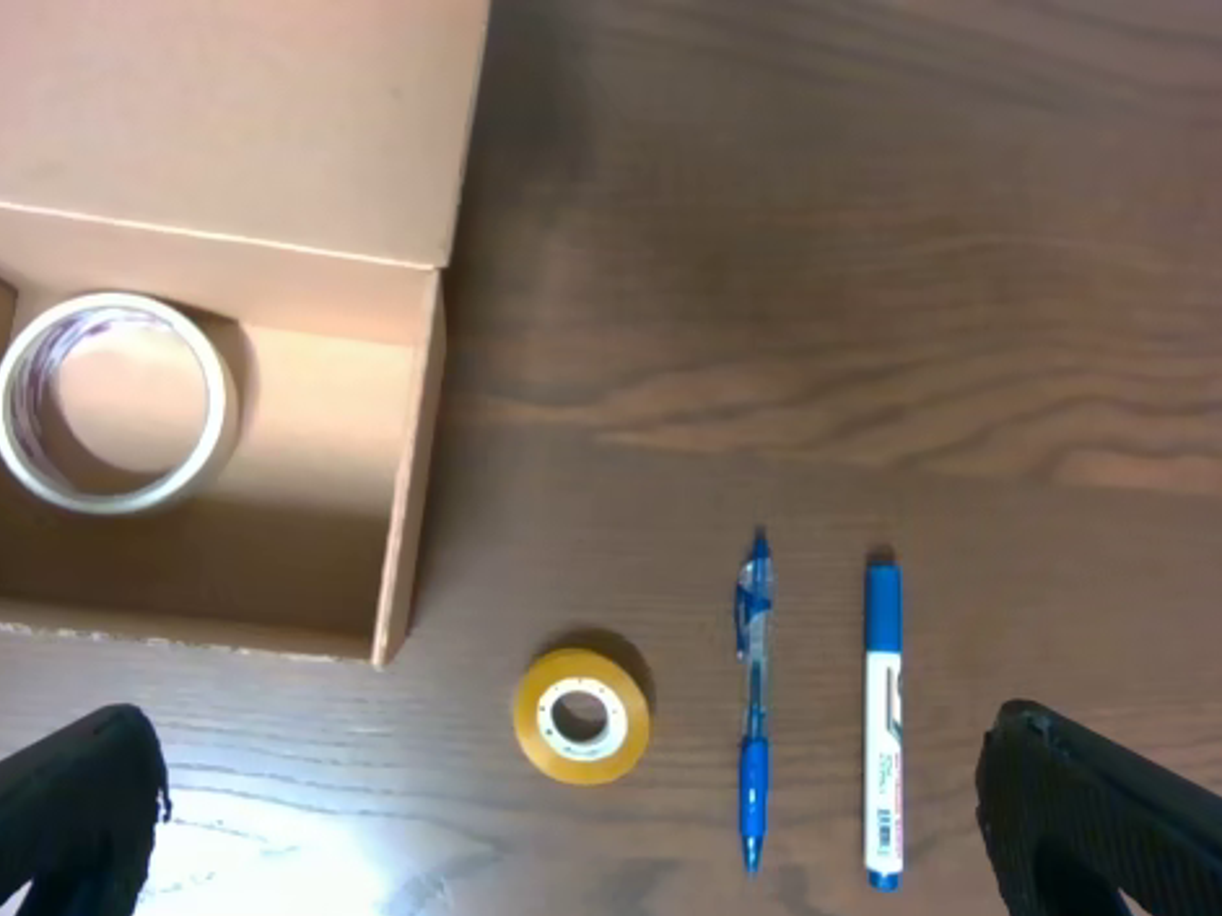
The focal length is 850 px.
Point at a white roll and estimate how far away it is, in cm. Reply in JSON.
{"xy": [89, 315], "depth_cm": 35.0}
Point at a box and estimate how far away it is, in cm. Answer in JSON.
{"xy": [182, 151], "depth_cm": 28.6}
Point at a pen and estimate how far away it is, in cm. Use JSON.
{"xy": [753, 608], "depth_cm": 37.3}
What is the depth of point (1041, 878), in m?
0.084
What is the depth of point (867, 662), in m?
0.374
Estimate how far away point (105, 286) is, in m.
0.345
